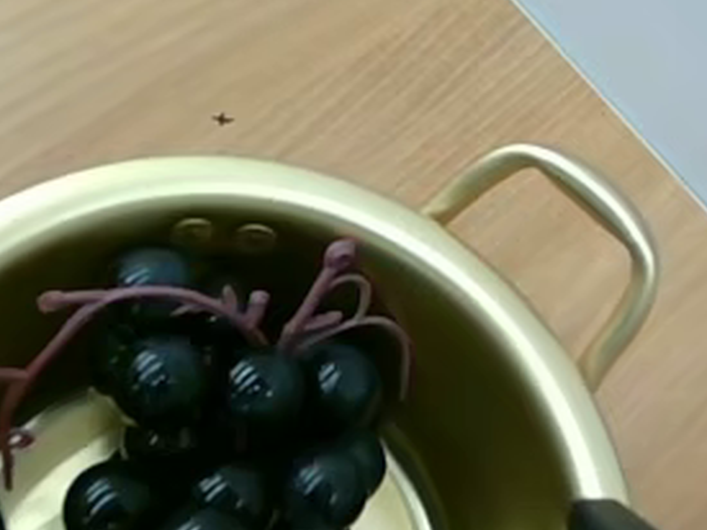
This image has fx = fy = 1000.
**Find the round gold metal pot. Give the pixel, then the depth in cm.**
(474, 420), 23 centimetres

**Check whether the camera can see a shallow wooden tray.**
no

